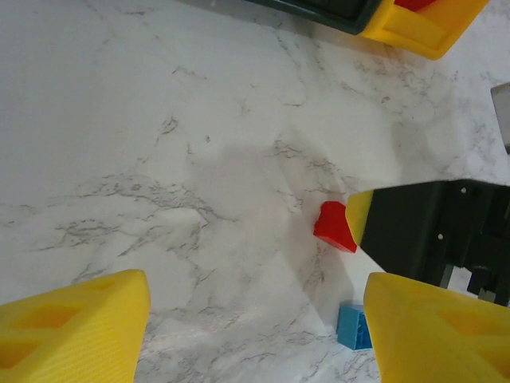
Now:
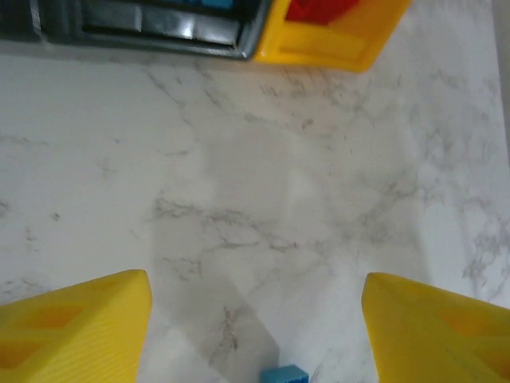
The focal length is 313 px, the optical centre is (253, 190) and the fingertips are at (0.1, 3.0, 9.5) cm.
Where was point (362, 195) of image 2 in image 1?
[423, 170]
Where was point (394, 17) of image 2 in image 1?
[472, 13]
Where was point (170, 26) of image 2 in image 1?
out of view
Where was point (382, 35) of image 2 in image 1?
[459, 28]
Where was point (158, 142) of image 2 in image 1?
[280, 93]
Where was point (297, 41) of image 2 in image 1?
[397, 23]
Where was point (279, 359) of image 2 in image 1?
[353, 297]
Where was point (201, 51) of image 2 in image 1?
[327, 19]
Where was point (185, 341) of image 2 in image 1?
[287, 265]
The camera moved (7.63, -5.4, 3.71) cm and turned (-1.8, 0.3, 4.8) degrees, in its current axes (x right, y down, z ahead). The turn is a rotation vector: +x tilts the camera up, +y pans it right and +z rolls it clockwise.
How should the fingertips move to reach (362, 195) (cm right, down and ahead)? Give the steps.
Match in image 1: (423, 170)
Lens distortion: small
Corrected for the turn = (423, 170) rotated by (1.8, -0.3, -4.8) degrees = (419, 146)
Shift in x = 419 − 362 = 57 px
Pixels from centre = 419 − 253 = 166 px
Depth = (focal length × move right − pixels from centre × move ahead) ÷ shift = (313 × 7.63 − 166 × 3.71) ÷ 57 = (2388.19 − 615.86) ÷ 57 = 1772.33 ÷ 57 = 31.1 cm
Right of the camera = (x − centre x) × depth ÷ focal length = (362 − 253) × 31.1 ÷ 313 = 10.8 cm
Down from the camera = (y − centre y) × depth ÷ focal length = (195 − 190) × 31.1 ÷ 313 = 0.5 cm
Offset = (right, down, depth) − fingertips = (10.8, 0.5, 31.1) − (0.1, 3.0, 9.5) = (10.7, -2.5, 21.6) cm
Would the fingertips close on that exact spot? no
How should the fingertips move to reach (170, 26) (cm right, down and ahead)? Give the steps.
Match in image 1: out of view, so can't triangulate
Depth ≈ 17.4 cm
Right of the camera = (x − centre x) × depth ÷ focal length = (170 − 253) × 17.4 ÷ 313 = -4.6 cm
Down from the camera = (y − centre y) × depth ÷ focal length = (26 − 190) × 17.4 ÷ 313 = -9.1 cm
Offset = (right, down, depth) − fingertips = (-4.6, -9.1, 17.4) − (0.1, 3.0, 9.5) = (-4.7, -12.1, 7.9) cm
Would the fingertips close on that exact spot? no
